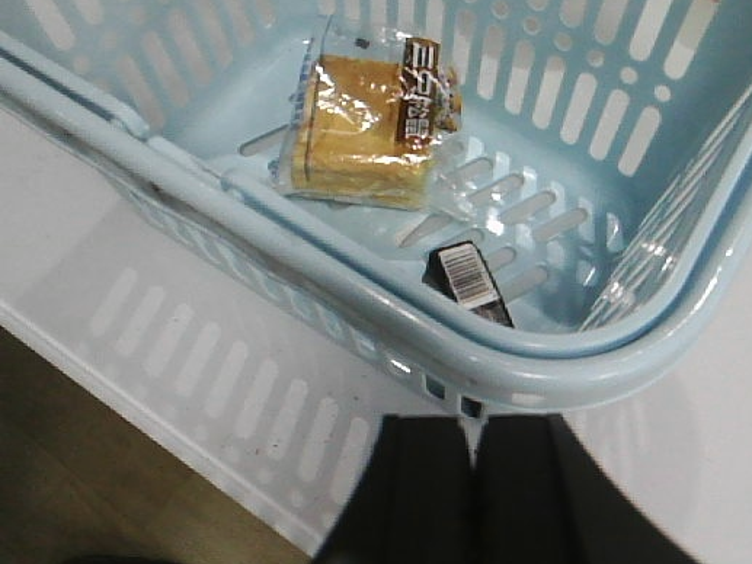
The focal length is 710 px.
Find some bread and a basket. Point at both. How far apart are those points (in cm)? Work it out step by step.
Bread: at (373, 112), depth ≈ 39.3 cm
Basket: at (662, 349), depth ≈ 19.6 cm
Gap across the image ≈ 15.1 cm
Depth gap = 39.3 - 19.6 = 19.7 cm
Straight-line distance = √(gap across the image² + depth gap²) = √(15.1² + 19.7²) = 24.8 cm
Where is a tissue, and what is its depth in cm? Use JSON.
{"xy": [469, 279], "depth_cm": 34.1}
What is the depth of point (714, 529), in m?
0.360
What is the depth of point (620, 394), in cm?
20.0
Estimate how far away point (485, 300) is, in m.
0.338
